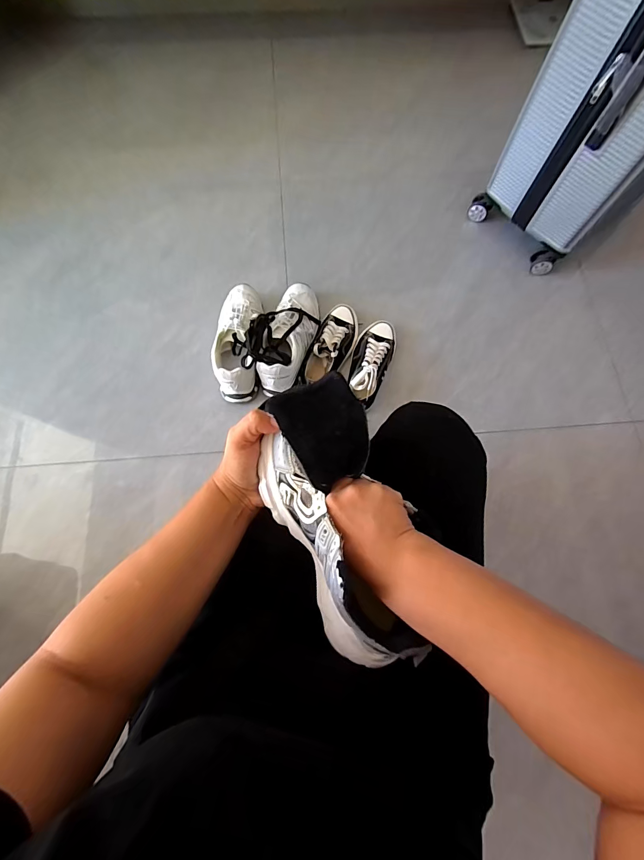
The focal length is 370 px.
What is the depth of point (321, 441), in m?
0.291
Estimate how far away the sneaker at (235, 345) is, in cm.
82.5
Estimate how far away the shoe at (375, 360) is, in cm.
85.4
